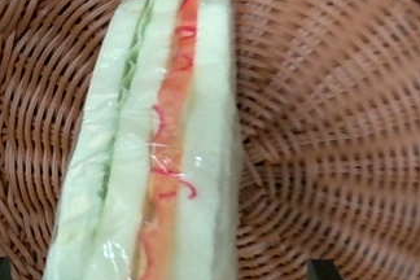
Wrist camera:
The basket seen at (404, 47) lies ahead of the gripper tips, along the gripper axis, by 0.06 m.
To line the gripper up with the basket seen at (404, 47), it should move 0.10 m to the right and 0.07 m up.
